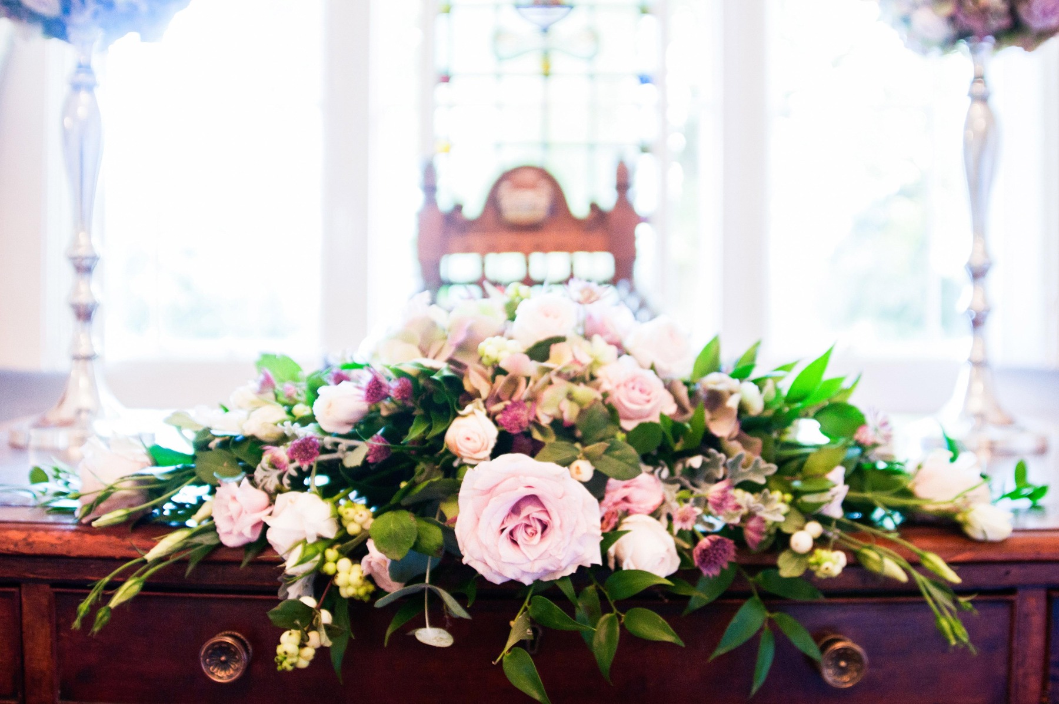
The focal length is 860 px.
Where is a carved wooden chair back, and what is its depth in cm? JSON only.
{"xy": [526, 225], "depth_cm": 184.0}
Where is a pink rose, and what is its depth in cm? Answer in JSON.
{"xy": [526, 521], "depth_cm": 57.1}
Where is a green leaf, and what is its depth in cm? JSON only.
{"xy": [341, 635], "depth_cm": 60.5}
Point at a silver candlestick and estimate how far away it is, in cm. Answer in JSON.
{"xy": [85, 256], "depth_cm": 115.3}
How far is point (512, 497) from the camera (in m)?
0.566
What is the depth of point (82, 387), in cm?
116.4
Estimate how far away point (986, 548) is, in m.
0.670
